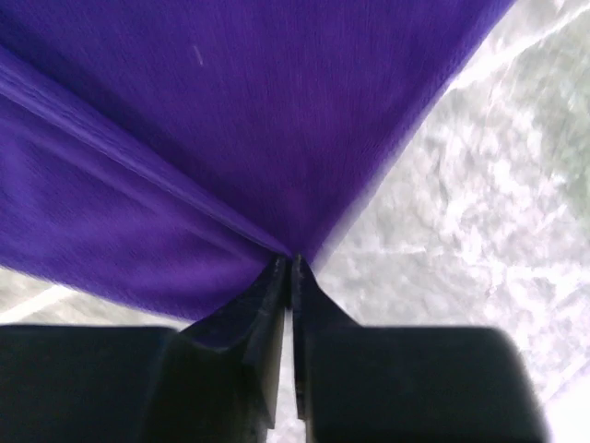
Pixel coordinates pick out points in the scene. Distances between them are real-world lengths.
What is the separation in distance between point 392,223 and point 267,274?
0.311 feet

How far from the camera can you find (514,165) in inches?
8.03

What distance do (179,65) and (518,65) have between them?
0.156m

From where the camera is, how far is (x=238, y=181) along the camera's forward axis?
0.144 m

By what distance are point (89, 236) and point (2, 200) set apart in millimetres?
29

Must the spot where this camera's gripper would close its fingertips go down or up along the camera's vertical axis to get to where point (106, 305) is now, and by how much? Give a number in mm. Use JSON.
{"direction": "down", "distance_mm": 19}

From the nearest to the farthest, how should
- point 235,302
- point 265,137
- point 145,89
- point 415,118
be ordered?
1. point 235,302
2. point 145,89
3. point 265,137
4. point 415,118

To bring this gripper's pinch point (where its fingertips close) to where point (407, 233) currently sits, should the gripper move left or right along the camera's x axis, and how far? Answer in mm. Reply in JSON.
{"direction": "right", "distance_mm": 63}

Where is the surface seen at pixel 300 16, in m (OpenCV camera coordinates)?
(0.000, -0.068, 0.121)

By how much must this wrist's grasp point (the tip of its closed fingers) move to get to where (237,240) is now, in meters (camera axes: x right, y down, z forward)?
(-0.023, -0.010, 0.008)

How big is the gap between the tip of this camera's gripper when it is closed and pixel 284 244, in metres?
0.018

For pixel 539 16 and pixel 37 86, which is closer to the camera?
pixel 37 86

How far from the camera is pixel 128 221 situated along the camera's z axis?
13.8cm

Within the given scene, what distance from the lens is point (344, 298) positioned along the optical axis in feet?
0.675

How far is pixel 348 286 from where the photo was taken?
0.202 m

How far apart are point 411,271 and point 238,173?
0.125 metres

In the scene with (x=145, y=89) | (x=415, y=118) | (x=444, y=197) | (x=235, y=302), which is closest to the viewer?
(x=235, y=302)

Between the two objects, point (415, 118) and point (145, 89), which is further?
point (415, 118)

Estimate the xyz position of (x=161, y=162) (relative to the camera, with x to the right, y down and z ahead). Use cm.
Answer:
(-5.1, -2.1, 13.1)

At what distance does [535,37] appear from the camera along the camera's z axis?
169 millimetres

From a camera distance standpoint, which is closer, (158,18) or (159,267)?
(158,18)

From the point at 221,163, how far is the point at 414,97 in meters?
0.085

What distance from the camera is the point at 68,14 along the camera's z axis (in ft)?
0.334

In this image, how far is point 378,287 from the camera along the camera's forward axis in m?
0.211

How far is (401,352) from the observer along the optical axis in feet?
0.106

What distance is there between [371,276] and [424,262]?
3.6 cm

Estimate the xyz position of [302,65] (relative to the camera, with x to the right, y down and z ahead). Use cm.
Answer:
(0.0, -5.6, 13.0)
